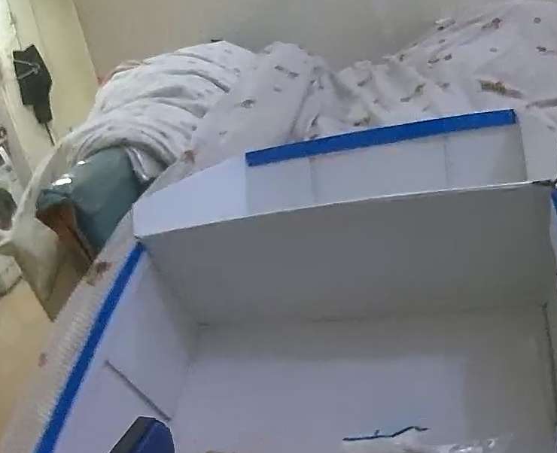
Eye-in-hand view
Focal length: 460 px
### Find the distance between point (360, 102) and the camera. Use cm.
117.7

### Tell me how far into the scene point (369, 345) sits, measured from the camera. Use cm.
36.7

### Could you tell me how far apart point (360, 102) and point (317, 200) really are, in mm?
701

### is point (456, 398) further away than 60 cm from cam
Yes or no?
no

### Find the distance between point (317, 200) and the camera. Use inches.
22.1

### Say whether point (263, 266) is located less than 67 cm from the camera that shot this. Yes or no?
yes

